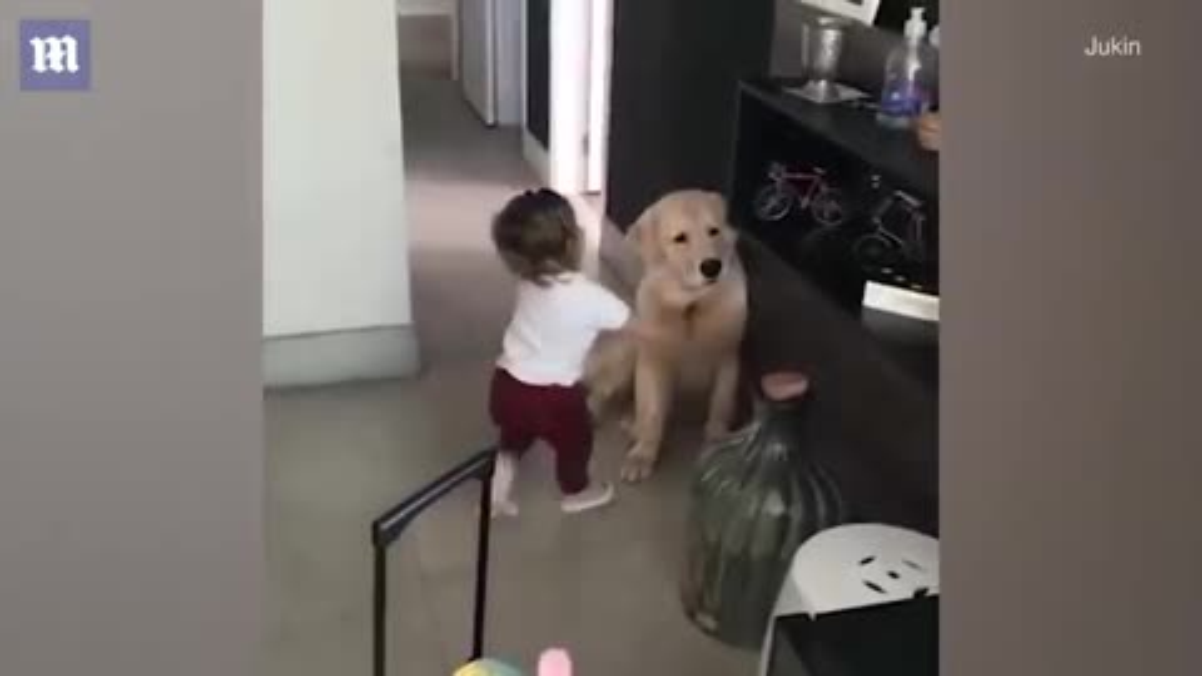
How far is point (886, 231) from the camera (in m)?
2.670
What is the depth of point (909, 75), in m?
2.537
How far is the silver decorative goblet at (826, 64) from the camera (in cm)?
290.6
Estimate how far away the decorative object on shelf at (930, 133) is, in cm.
235.0
